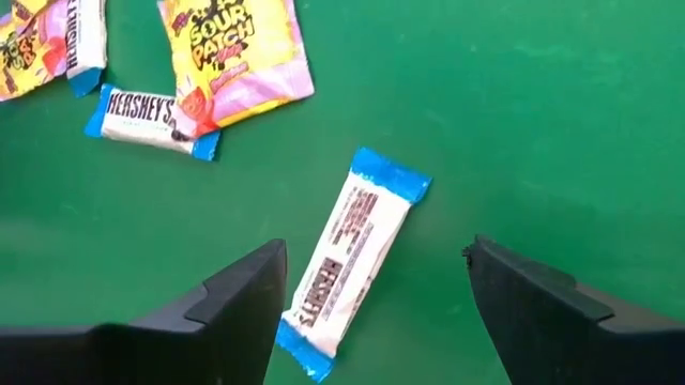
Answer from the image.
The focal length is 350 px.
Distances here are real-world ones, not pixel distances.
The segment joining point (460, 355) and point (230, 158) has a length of 5 inches.
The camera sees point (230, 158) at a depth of 7 inches.
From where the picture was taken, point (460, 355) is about 5 inches away.
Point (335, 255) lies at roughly 6 inches from the camera.
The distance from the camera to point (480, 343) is 5 inches.
